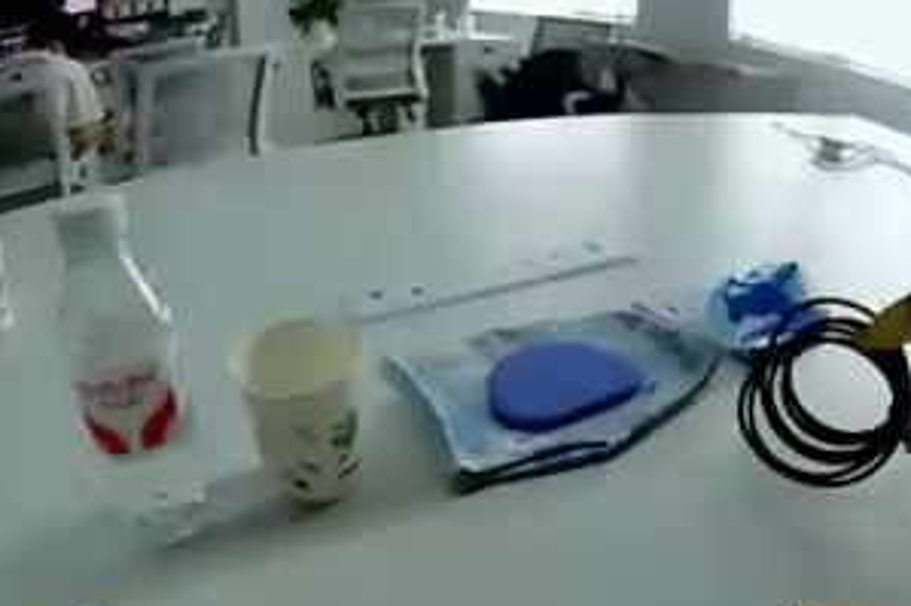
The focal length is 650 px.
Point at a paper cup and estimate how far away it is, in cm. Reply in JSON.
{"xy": [303, 409], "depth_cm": 29.3}
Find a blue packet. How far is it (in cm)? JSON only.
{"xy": [760, 303], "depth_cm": 47.9}
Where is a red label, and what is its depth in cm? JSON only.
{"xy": [129, 421], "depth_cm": 26.3}
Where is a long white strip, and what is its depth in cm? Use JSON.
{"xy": [501, 278], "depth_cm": 56.7}
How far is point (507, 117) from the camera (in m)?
2.739
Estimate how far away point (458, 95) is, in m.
3.146
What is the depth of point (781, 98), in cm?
212.4
